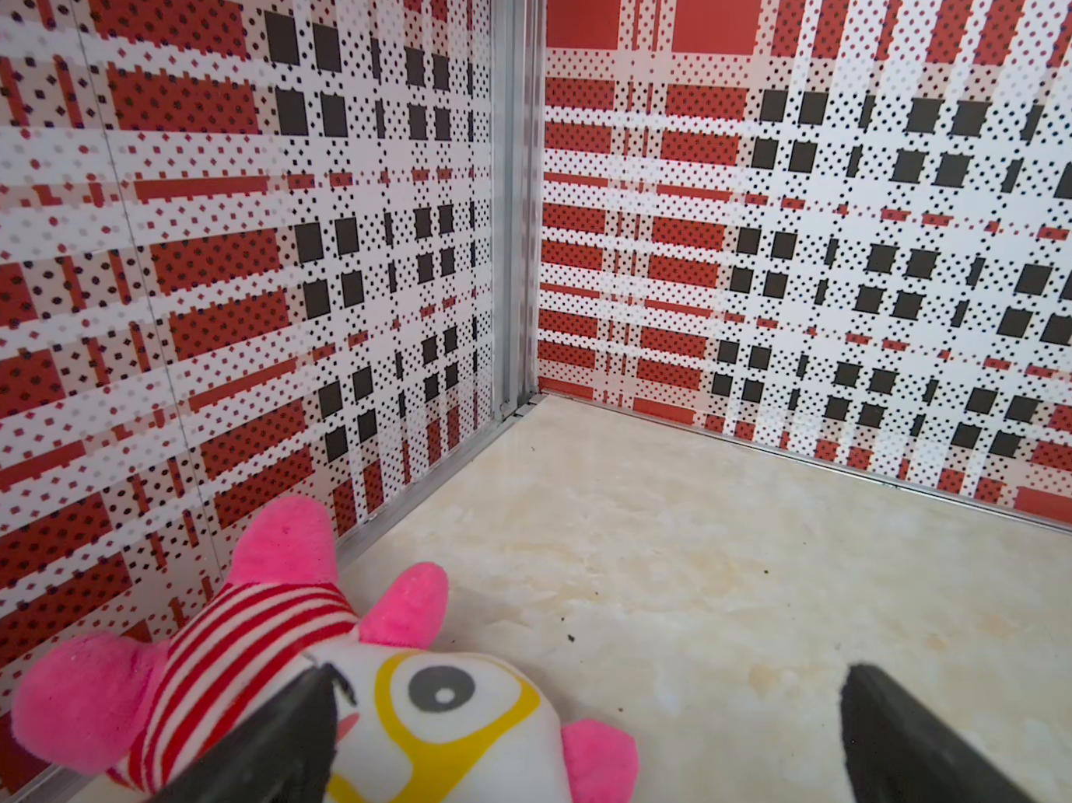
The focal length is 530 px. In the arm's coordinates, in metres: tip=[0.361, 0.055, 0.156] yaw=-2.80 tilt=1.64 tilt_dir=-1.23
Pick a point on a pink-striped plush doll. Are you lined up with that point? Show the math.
Pink-striped plush doll: at (462, 783)
Where the gripper would land, going straight down: below the picture
Offset right in the picture ≈ -0.029 m
Offset up in the picture ≈ 0.029 m
Picture right, in the arm's axes = (cos(yaw), sin(yaw)) = (cos(-2.80), sin(-2.80)) = (-0.942, -0.335)
Picture up, in the arm's axes = (-sin(yaw), cos(yaw)) = (0.335, -0.942)
Move = offset right × picture right + offset up × picture up = -0.029 × (-0.942, -0.335) + 0.029 × (0.335, -0.942) = (0.037, -0.018) m
Goal = tip + move = (0.361, 0.055) + (0.037, -0.018) = (0.398, 0.037) m
Length of the move = √(0.037² + (-0.018)²) = 0.041 m
Lined up (within 0.02 m)? 0.041 ≥ 0.02, so no
